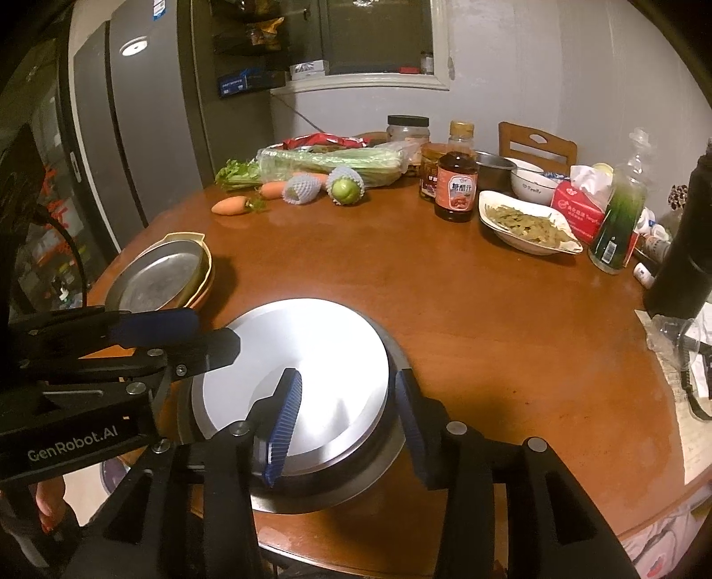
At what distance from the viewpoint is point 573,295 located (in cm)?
25.7

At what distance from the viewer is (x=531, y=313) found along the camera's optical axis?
0.794 ft

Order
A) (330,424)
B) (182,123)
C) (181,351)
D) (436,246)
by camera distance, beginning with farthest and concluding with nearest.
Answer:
1. (182,123)
2. (436,246)
3. (330,424)
4. (181,351)

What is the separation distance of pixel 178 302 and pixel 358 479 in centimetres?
21.6

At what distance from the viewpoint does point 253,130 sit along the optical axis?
1.09 metres

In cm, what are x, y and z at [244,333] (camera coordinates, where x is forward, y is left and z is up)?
(16.4, 6.7, -1.8)

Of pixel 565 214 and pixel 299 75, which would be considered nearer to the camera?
pixel 565 214

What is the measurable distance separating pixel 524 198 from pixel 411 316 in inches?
15.75

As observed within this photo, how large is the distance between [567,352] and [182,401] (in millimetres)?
321

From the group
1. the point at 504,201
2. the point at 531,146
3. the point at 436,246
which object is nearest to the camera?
the point at 436,246

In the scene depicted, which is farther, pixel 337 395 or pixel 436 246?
pixel 436 246

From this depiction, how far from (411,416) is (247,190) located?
59.1 centimetres

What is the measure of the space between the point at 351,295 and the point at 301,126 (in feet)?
4.56

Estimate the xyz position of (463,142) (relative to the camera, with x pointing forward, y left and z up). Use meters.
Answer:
(0.312, -0.156, 0.226)

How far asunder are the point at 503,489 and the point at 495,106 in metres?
1.53

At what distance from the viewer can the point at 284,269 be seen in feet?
1.02

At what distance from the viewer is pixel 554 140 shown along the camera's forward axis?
0.83 metres

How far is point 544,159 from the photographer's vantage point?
899 millimetres

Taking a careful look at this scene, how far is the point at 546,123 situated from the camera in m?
0.93

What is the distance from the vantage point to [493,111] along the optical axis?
99.2 centimetres

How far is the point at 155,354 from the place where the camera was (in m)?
0.08

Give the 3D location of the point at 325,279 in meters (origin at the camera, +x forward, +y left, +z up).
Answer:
(0.294, 0.028, 0.027)

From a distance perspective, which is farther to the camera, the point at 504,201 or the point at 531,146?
the point at 531,146
